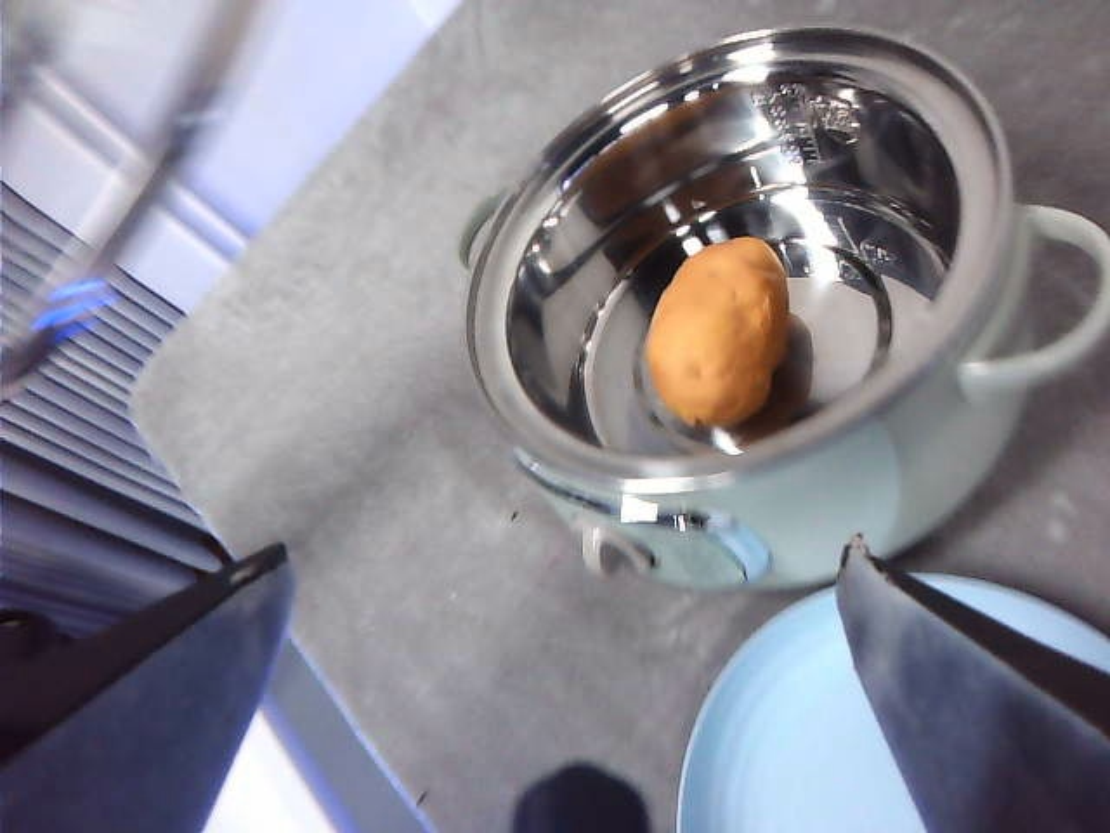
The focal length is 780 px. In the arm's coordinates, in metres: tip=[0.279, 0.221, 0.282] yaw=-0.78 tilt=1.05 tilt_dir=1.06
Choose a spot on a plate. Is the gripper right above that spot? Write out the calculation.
Plate: pixel (833, 731)
Going straight down, the gripper lands at: (822, 811)
Offset right in the picture ~ 0.011 m
Offset up in the picture ~ 0.030 m
Picture right, in the arm's axes = (cos(yaw), sin(yaw)) = (cos(-0.78), sin(-0.78)) = (0.711, -0.703)
Picture up, in the arm's axes = (-sin(yaw), cos(yaw)) = (0.703, 0.711)
Move = offset right * picture right + offset up * picture up = 0.011 * (0.711, -0.703) + 0.030 * (0.703, 0.711) = (0.029, 0.014) m
New position = tip + move = (0.279, 0.221) + (0.029, 0.014) = (0.308, 0.235) m
Length of the move = sqrt(0.029**2 + 0.014**2) = 0.032 m
Lined up (within 0.02 m)? 0.032 >= 0.02, so no
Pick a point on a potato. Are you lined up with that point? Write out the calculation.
Potato: pixel (717, 330)
Going straight down, the gripper lands at: (822, 811)
Offset right in the picture ~ 0.004 m
Offset up in the picture ~ 0.175 m
Picture right, in the arm's axes = (cos(yaw), sin(yaw)) = (cos(-0.78), sin(-0.78)) = (0.711, -0.703)
Picture up, in the arm's axes = (-sin(yaw), cos(yaw)) = (0.703, 0.711)
Move = offset right * picture right + offset up * picture up = 0.004 * (0.711, -0.703) + 0.175 * (0.703, 0.711) = (0.126, 0.122) m
New position = tip + move = (0.279, 0.221) + (0.126, 0.122) = (0.405, 0.343) m
Length of the move = sqrt(0.126**2 + 0.122**2) = 0.175 m
Lined up (within 0.02 m)? 0.175 >= 0.02, so no
